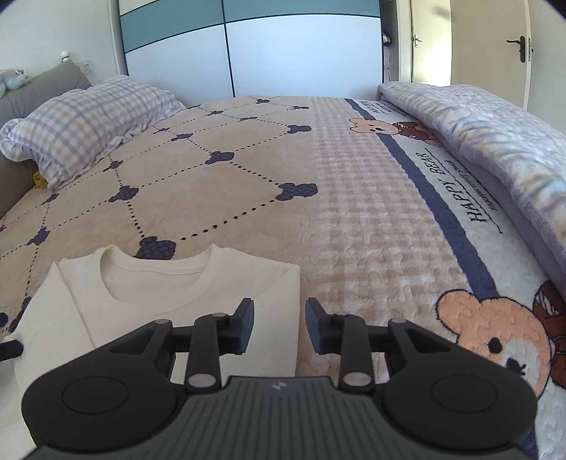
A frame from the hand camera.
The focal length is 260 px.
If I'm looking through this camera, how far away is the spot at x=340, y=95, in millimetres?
1308mm
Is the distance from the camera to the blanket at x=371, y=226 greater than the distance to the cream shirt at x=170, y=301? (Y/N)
Y
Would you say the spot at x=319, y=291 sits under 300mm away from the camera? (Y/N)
Y
